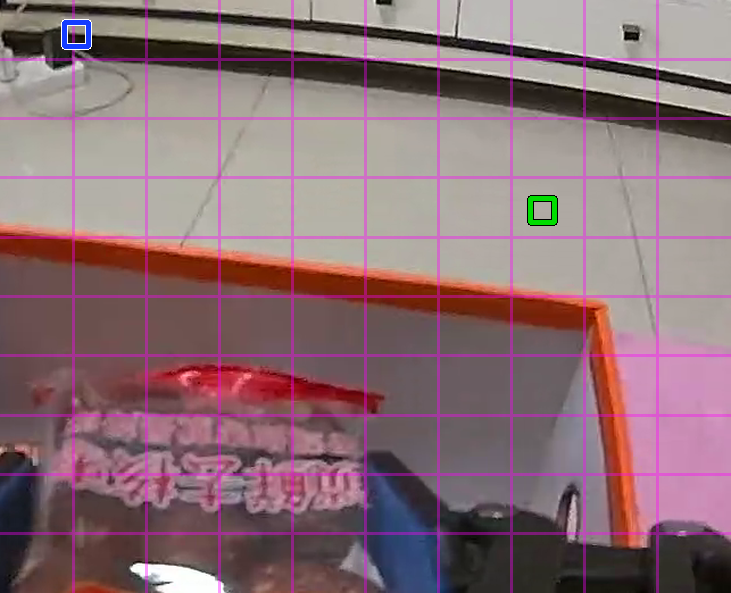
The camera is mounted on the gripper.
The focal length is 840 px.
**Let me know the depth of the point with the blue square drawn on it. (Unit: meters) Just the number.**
1.40

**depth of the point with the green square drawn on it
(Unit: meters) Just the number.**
1.17

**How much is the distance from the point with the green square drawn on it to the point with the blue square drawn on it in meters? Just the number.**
0.86

